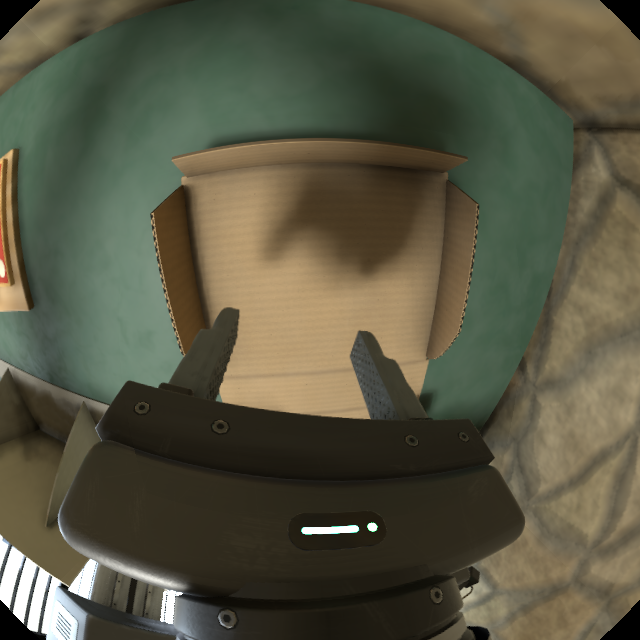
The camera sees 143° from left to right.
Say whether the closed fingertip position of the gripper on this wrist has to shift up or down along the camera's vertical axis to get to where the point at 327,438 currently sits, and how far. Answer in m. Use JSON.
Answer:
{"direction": "down", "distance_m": 0.021}

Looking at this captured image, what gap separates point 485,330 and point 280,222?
0.267 meters

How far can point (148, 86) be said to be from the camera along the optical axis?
12.4 centimetres

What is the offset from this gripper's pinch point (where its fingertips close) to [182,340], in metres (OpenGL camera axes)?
(-0.094, -0.008, -0.028)

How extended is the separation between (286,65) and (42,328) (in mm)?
431

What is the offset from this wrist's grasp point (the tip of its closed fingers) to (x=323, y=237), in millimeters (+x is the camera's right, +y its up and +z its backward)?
(16, 78, -55)

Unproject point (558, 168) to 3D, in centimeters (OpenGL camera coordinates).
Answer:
(30.7, 19.5, -18.3)

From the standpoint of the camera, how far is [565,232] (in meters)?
0.246

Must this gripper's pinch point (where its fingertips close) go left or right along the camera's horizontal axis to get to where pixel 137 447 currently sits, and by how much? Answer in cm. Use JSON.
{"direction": "left", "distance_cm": 2.6}

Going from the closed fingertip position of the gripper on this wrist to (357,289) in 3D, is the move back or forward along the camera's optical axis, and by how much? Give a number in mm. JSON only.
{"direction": "forward", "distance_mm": 79}

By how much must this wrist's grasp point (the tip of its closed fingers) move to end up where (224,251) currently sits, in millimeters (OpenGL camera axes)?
(-68, 67, -51)

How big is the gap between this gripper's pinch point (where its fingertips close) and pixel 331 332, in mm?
99

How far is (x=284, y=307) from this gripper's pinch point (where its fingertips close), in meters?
0.084

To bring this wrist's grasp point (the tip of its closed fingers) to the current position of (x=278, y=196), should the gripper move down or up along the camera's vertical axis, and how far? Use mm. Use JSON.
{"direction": "up", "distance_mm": 108}

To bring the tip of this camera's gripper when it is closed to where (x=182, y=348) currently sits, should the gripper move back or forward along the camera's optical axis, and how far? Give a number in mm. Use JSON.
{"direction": "forward", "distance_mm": 28}

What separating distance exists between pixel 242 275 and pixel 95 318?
0.194 meters

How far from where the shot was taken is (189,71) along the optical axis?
0.126m

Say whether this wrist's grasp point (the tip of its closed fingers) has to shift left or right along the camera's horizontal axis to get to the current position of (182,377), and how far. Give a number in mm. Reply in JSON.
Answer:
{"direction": "left", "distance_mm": 35}

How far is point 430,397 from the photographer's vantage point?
0.311 metres

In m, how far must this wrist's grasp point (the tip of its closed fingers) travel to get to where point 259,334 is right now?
0.100
